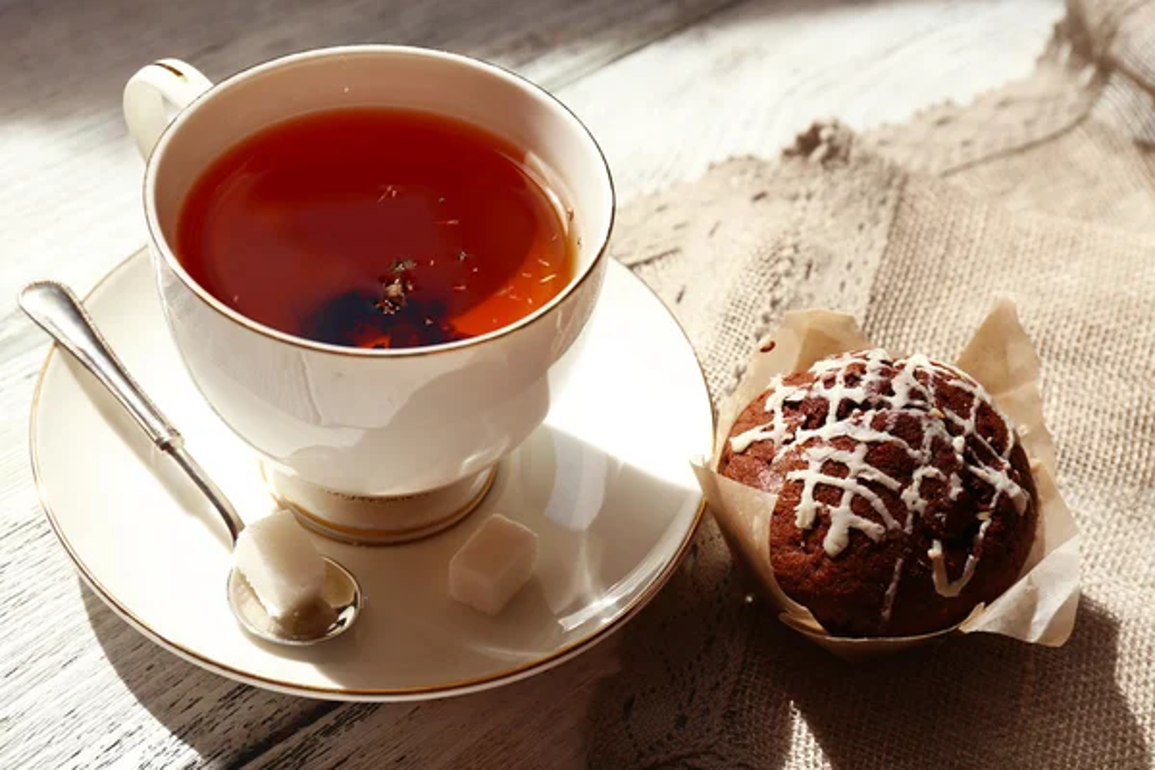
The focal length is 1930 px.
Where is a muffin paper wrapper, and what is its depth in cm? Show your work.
Location: (1005, 387)
Endpoints: (728, 399), (1078, 561)
Apparent size = sqrt((1078 - 728)**2 + (561 - 399)**2) = 386 px
Actual size ~ 8.6 cm
Depth = focal length * actual size / apparent size = 1930 * 8.6 / 386 = 43.0 cm
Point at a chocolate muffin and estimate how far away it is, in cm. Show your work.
Location: (888, 493)
Endpoints: (765, 393), (1007, 586)
Apparent size = sqrt((1007 - 765)**2 + (586 - 393)**2) = 310 px
Actual size ~ 6.5 cm
Depth = focal length * actual size / apparent size = 1930 * 6.5 / 310 = 40.5 cm
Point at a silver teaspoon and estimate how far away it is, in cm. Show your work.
Location: (170, 439)
Endpoints: (35, 285), (324, 640)
Apparent size = sqrt((324 - 35)**2 + (640 - 285)**2) = 458 px
Actual size ~ 10.1 cm
Depth = focal length * actual size / apparent size = 1930 * 10.1 / 458 = 42.6 cm
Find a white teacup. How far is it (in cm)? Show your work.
Location: (355, 397)
Endpoints: (297, 54), (439, 528)
Apparent size = sqrt((439 - 297)**2 + (528 - 54)**2) = 495 px
Actual size ~ 10.1 cm
Depth = focal length * actual size / apparent size = 1930 * 10.1 / 495 = 39.4 cm
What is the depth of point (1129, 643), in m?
0.427
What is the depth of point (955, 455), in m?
0.407
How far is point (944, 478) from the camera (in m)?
0.405
